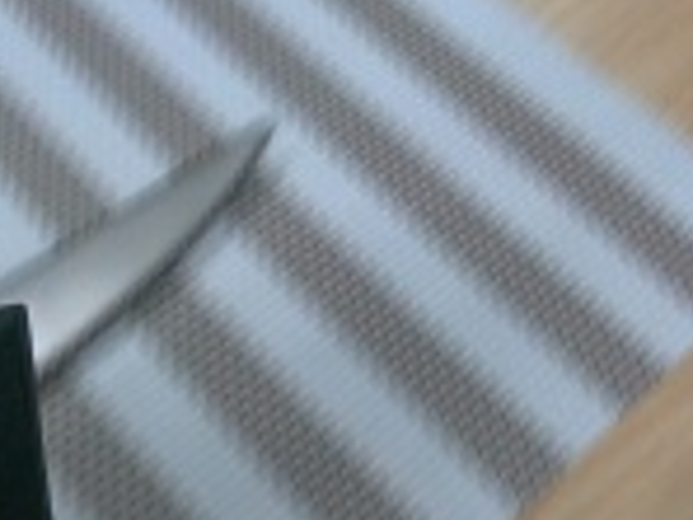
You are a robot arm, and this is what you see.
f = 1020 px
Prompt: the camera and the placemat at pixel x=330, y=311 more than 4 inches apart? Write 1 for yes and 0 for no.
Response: 1

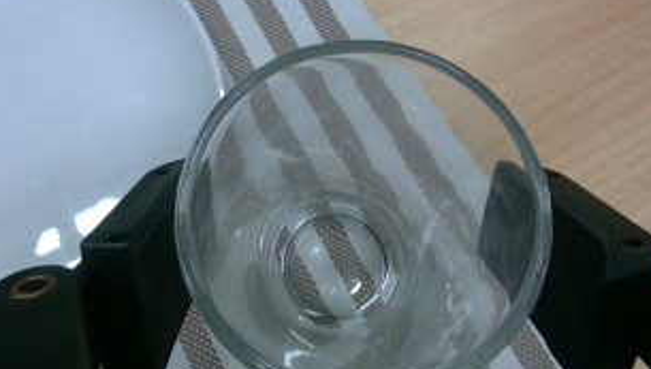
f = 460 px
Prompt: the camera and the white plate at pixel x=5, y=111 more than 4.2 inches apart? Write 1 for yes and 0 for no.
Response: 1

